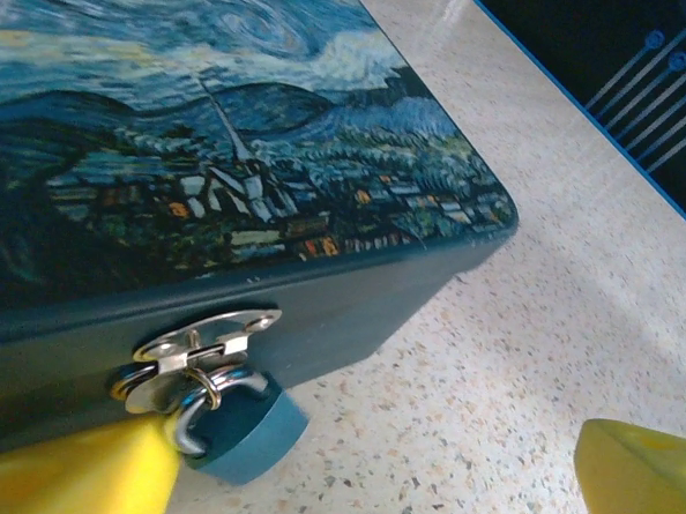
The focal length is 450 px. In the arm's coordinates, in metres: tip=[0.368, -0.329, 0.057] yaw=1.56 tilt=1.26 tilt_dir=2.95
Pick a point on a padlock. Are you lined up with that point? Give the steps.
Padlock: pixel (245, 431)
Where the gripper would land if lowered straight down: (295, 498)
Gap right in the image ≈ -0.025 m
Gap up in the image ≈ 0.001 m
Image right, in the arm's axes = (cos(yaw), sin(yaw)) = (cos(1.56), sin(1.56)) = (0.011, 1.000)
Image up, in the arm's axes = (-sin(yaw), cos(yaw)) = (-1.000, 0.011)
Move = gap right · image right + gap up · image up = -0.025 · (0.011, 1.000) + 0.001 · (-1.000, 0.011) = (-0.001, -0.025) m
Goal = tip + move = (0.368, -0.329) + (-0.001, -0.025) = (0.367, -0.354) m
Length of the move = √((-0.001)² + (-0.025)²) = 0.025 m
Lined up (within 0.02 m)? 0.025 ≥ 0.02, so no
